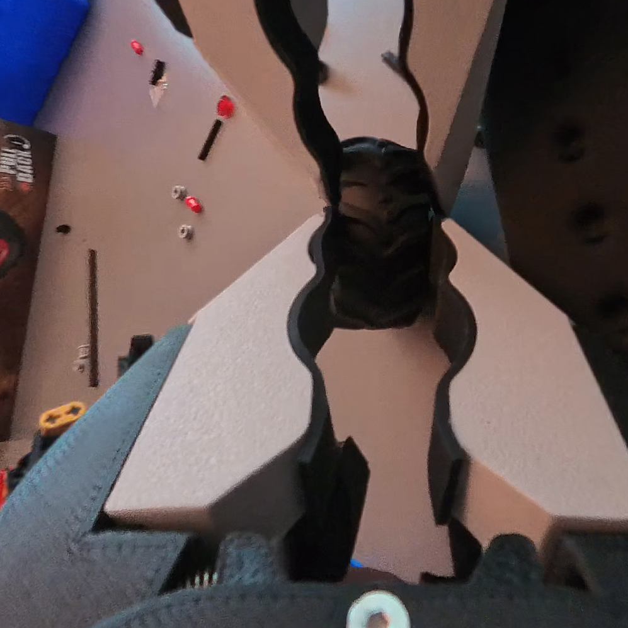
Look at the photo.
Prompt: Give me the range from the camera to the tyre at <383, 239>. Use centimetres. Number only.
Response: 12.9

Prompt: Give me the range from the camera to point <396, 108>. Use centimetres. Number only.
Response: 17.9

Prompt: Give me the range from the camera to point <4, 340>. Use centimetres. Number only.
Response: 45.3

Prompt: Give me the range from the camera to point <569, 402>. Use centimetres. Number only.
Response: 7.4

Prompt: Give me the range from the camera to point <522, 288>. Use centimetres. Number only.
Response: 9.8

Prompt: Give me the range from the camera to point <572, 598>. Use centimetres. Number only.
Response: 5.0

